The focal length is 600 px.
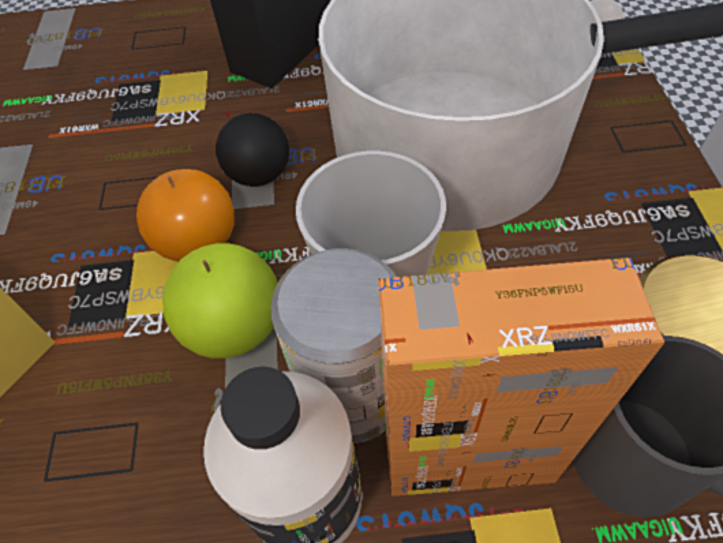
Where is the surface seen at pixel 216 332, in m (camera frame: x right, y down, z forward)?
(-0.089, 0.037, 0.365)

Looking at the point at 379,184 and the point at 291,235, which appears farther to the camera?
the point at 291,235

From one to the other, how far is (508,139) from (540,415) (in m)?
0.195

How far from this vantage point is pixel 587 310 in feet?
0.707

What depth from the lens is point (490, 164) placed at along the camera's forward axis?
40.3 centimetres

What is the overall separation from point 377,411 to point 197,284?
5.23 inches

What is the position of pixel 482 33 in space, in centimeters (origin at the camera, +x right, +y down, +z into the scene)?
(10.7, -21.2, 52.8)

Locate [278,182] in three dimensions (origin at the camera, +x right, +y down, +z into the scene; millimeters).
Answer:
(-70, -76, 504)

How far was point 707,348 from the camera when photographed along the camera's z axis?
0.307 m

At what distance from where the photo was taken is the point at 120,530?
1.160 ft

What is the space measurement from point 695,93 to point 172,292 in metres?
1.986

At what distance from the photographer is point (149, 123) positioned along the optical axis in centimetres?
55.4

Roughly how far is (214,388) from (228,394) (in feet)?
0.562

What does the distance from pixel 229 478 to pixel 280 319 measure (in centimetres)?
7.4

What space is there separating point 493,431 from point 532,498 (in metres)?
0.107

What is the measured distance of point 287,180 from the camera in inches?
19.85

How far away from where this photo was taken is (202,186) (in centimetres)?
42.4

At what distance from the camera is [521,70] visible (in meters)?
0.531

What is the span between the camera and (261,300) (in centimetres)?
37.4
